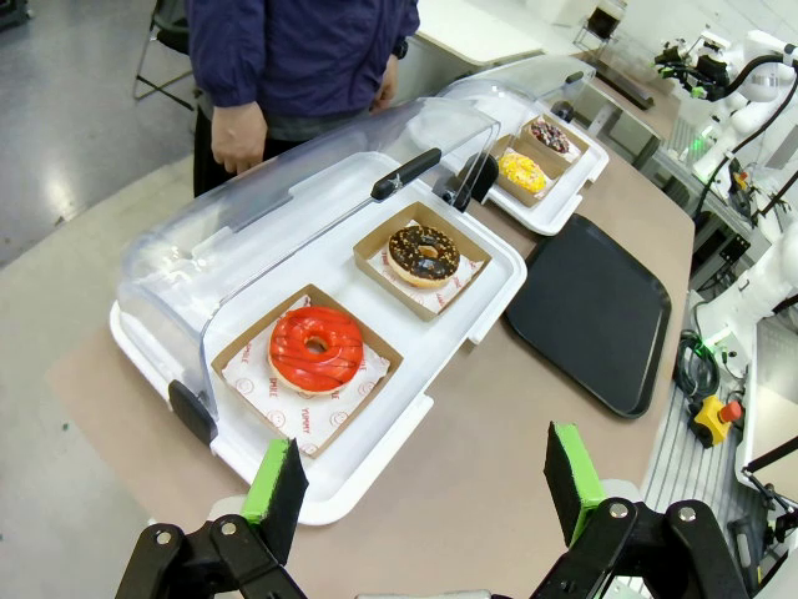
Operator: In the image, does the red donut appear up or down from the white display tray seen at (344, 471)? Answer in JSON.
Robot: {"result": "up"}
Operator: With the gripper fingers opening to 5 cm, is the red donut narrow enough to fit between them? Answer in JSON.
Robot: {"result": false}
